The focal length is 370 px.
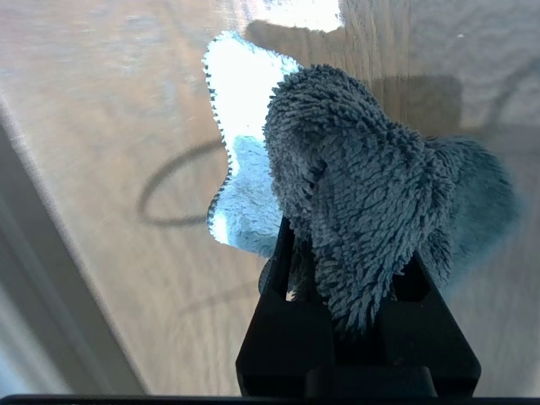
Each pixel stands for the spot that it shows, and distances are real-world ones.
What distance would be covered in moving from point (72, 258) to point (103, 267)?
2.5cm

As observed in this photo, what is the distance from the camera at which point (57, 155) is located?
0.809 ft

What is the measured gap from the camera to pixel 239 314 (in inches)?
11.31

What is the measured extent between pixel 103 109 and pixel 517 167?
230 mm

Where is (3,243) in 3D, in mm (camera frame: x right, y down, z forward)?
(-165, 26, 245)

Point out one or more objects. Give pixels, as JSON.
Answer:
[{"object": "fuzzy dark cloth", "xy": [361, 186]}]

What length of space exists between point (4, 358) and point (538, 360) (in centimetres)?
36.3

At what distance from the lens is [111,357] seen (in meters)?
0.336

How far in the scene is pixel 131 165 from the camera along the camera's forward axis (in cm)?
23.8

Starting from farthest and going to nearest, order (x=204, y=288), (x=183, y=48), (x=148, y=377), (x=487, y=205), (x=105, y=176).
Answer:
(x=148, y=377), (x=204, y=288), (x=105, y=176), (x=183, y=48), (x=487, y=205)

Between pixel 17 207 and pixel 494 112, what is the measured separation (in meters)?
0.287

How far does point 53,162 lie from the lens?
250 millimetres

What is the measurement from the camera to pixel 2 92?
0.232 m

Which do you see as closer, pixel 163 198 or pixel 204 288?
pixel 163 198

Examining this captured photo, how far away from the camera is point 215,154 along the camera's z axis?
0.220 m

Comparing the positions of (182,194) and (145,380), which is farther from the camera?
(145,380)

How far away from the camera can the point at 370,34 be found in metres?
0.166

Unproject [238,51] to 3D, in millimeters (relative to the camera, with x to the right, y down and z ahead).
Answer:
(-10, -51, 127)
